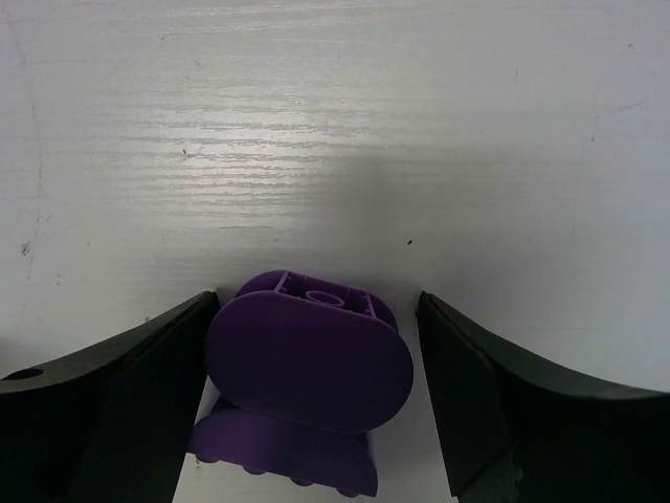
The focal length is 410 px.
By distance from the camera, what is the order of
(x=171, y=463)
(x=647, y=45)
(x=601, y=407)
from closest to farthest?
(x=601, y=407), (x=171, y=463), (x=647, y=45)

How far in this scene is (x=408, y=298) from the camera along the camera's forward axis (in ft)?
0.497

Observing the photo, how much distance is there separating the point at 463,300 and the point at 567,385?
0.082 m

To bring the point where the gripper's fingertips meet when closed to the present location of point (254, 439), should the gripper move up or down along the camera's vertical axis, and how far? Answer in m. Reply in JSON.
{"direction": "down", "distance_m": 0.035}

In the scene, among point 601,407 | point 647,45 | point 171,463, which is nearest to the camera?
point 601,407

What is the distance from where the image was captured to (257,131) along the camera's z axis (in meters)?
0.141

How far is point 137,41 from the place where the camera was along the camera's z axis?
5.36 inches

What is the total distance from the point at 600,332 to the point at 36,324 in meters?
0.214

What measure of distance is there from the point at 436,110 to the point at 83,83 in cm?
12.1

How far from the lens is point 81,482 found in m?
0.072

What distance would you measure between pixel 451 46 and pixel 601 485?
5.14 inches

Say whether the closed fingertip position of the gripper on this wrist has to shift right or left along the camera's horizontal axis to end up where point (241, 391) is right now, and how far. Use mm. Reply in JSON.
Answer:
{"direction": "left", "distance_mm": 20}

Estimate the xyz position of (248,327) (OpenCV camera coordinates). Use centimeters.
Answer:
(-2.3, 1.9, 11.1)

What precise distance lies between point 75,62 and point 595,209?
0.616ft

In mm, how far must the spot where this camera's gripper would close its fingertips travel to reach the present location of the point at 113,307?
77

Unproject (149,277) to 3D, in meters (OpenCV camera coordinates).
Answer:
(-0.069, 0.007, 0.150)

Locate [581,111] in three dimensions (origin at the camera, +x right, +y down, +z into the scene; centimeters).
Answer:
(8.5, -5.0, 14.0)

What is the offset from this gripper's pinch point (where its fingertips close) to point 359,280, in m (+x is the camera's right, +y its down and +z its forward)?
(0.015, -0.008, 0.001)

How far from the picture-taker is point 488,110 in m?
0.140

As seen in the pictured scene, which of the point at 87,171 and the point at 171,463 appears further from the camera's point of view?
the point at 87,171

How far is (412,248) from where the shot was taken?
5.84 inches

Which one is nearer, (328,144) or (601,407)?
(601,407)

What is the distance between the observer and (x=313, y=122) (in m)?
0.141

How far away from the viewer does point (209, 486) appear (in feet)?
0.541

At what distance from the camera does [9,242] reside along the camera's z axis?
14.8 cm

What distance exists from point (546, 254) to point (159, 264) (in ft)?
0.464

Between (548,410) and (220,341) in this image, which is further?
(220,341)
